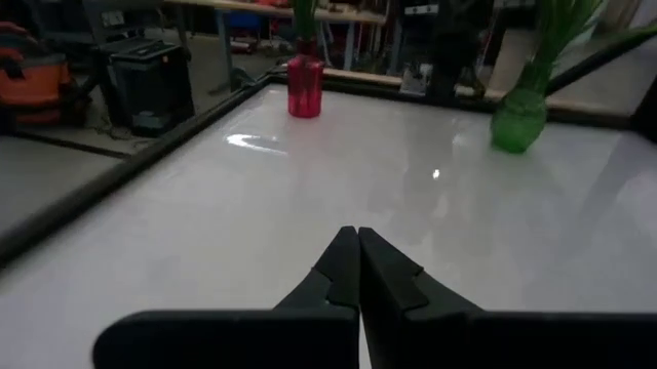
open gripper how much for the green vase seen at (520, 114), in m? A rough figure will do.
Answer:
0.07m
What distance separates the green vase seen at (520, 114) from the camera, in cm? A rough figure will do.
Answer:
49cm
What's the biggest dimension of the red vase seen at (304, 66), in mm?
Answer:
122mm
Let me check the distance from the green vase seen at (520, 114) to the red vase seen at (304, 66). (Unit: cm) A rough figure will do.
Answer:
34cm
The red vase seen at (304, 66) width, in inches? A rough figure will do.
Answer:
2in
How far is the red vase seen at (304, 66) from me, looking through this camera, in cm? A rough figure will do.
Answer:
54cm
